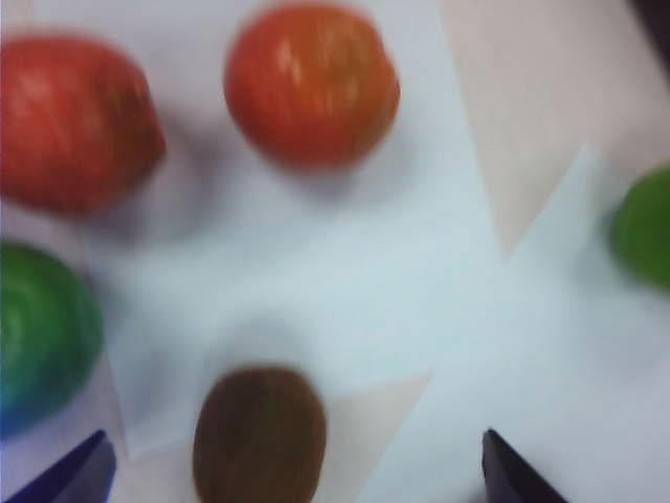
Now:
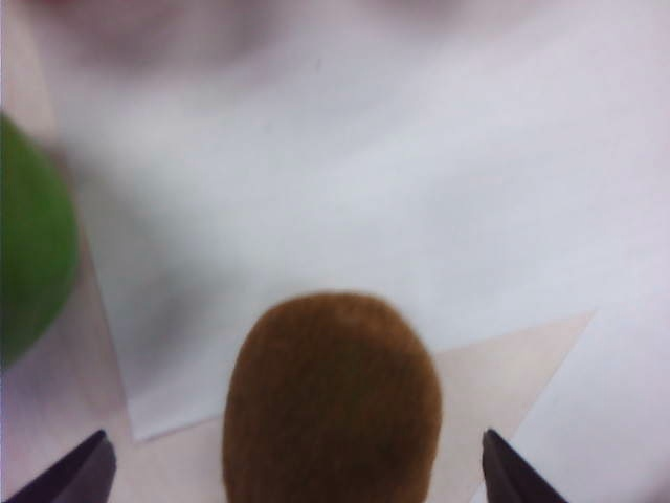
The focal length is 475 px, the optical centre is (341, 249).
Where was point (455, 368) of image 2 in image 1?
[346, 409]
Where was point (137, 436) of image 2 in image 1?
[132, 454]
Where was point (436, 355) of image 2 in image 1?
[333, 400]
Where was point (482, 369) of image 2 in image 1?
[363, 409]
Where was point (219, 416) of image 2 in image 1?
[188, 441]
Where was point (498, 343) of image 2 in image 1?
[374, 392]
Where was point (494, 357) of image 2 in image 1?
[371, 402]
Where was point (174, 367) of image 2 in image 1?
[159, 408]
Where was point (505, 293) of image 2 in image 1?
[378, 360]
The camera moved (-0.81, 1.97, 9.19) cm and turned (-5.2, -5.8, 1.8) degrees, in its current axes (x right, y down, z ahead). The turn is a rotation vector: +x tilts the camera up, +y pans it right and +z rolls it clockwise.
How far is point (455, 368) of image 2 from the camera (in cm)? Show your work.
In image 1: (346, 409)
Lens distortion: small
Without the rotation = (346, 409) rotated by (5.2, 5.8, -1.8) degrees = (398, 362)
Parallax in x = 398 - 455 = -57 px
Pixels from centre = 398 - 341 = 57 px
Depth = (focal length · move right - pixels from centre · move ahead) / parallax = (475 · (-0.81) - 57 · 9.19) / (-57) = (-384.75 - 523.83) / (-57) = -908.58 / (-57) = 15.9 cm
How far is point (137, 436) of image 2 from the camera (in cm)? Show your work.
In image 1: (132, 454)
Lens distortion: small
Without the rotation = (132, 454) rotated by (5.2, 5.8, -1.8) degrees = (198, 403)
Parallax in x = 198 - 137 = 61 px
Pixels from centre = 198 - 341 = -143 px
Depth = (focal length · move right - pixels from centre · move ahead) / parallax = (475 · (-0.81) - (-143) · 9.19) / 61 = (-384.75 - (-1314.17)) / 61 = 929.42 / 61 = 15.2 cm
